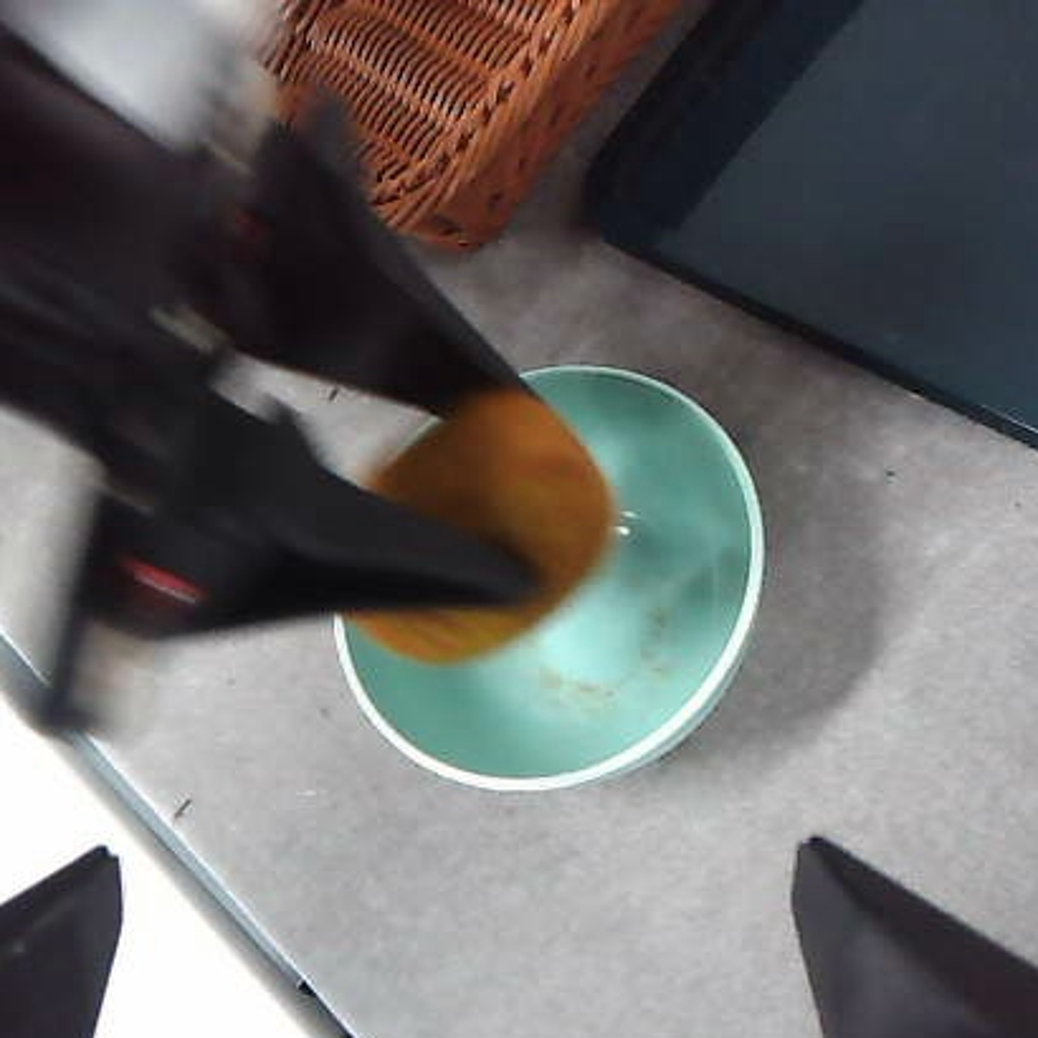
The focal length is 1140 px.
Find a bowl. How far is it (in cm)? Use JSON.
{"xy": [621, 672], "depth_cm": 33.9}
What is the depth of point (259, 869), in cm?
36.8
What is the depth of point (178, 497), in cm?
18.8
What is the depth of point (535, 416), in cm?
25.0
